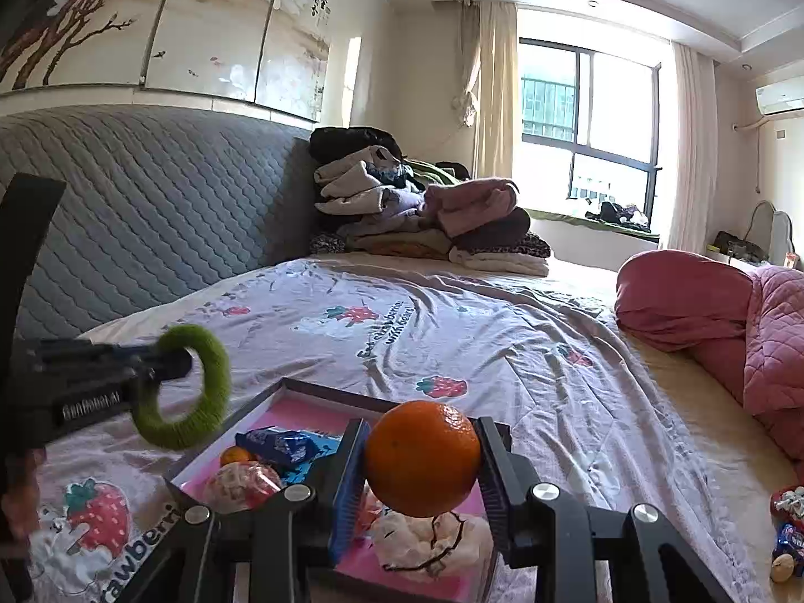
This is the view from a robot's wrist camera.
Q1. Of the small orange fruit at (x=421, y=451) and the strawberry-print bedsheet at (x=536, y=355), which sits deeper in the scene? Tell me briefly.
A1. the strawberry-print bedsheet

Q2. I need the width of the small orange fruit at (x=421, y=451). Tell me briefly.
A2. 3.4 cm, roughly.

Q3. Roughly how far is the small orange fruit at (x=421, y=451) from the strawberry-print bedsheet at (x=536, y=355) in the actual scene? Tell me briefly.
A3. About 53.5 cm.

